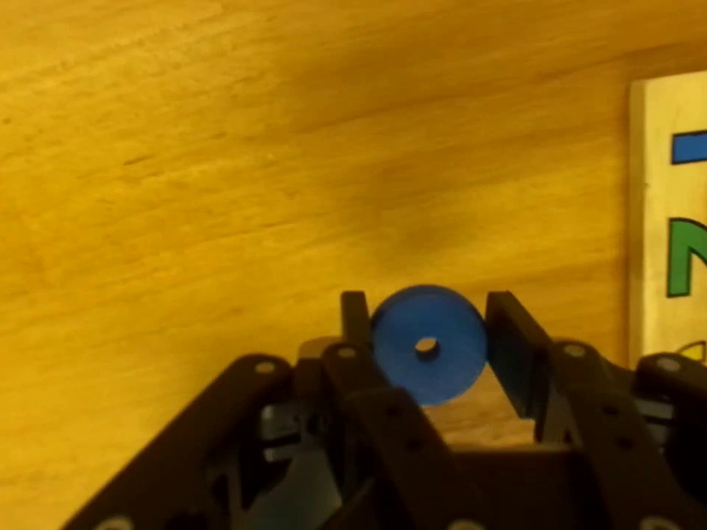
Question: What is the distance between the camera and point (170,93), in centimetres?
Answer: Around 18.8 cm.

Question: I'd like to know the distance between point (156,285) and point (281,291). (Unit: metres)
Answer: Close to 0.049 m.

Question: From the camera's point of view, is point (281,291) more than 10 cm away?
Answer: Yes.

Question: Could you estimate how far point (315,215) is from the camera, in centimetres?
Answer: About 19.9 cm from the camera.

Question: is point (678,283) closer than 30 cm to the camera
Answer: Yes.

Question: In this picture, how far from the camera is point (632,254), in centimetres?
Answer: It's roughly 19.8 cm from the lens.

